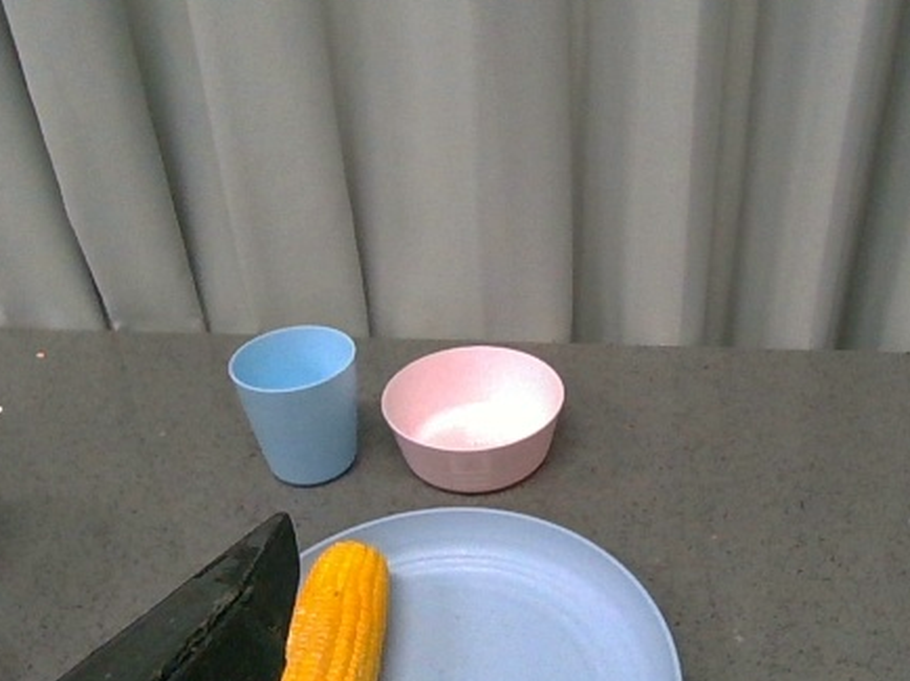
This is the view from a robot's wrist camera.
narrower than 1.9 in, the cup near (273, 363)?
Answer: No.
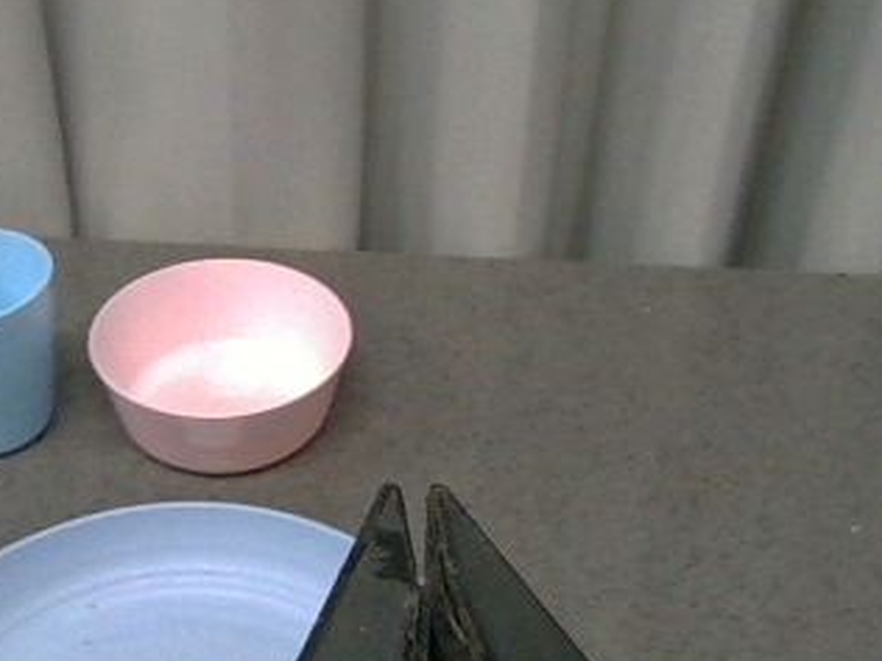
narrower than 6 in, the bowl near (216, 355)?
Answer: Yes.
